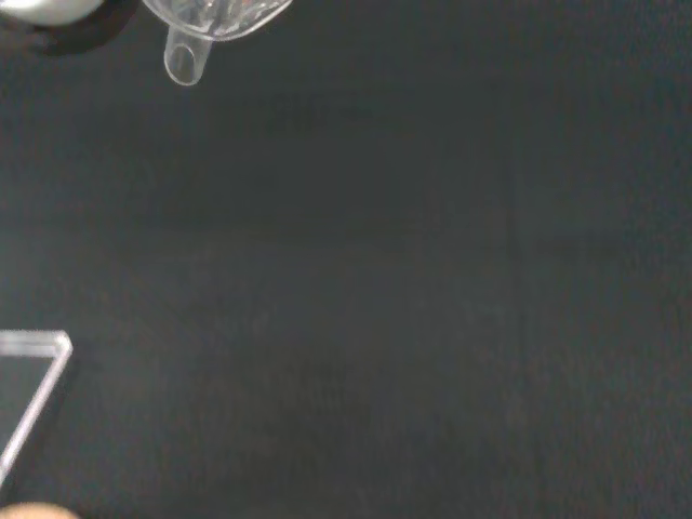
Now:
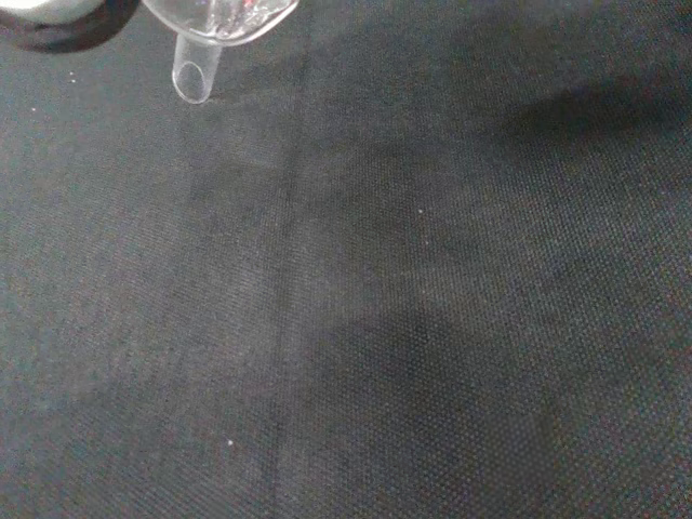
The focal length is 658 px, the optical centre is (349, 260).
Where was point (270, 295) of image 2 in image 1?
[529, 470]
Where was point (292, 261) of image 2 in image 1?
[538, 451]
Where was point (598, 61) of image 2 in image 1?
out of view
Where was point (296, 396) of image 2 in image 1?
out of view
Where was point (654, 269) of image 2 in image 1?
out of view
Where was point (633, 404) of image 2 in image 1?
out of view
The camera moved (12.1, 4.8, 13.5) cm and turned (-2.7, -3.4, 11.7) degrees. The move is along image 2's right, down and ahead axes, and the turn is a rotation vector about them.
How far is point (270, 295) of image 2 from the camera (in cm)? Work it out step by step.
Same point in image 1: (529, 470)
Lens distortion: small
Without the rotation = (529, 470) rotated by (2.7, 3.4, -11.7) degrees = (605, 395)
Disparity in x = 605 − 270 = 335 px
Pixels from centre = 605 − 349 = 256 px
Depth = (focal length × move right − pixels from centre × move ahead) / disparity = (658 × 12.1 − 256 × 13.5) / 335 = (7961.8 − 3456) / 335 = 4505.8 / 335 = 13.5 cm
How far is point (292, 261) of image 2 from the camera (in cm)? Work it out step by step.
Same point in image 1: (538, 451)
Lens distortion: small
Without the rotation = (538, 451) rotated by (2.7, 3.4, -11.7) degrees = (611, 375)
Disparity in x = 611 − 292 = 319 px
Pixels from centre = 611 − 349 = 262 px
Depth = (focal length × move right − pixels from centre × move ahead) / disparity = (658 × 12.1 − 262 × 13.5) / 319 = (7961.8 − 3537) / 319 = 4424.8 / 319 = 13.9 cm
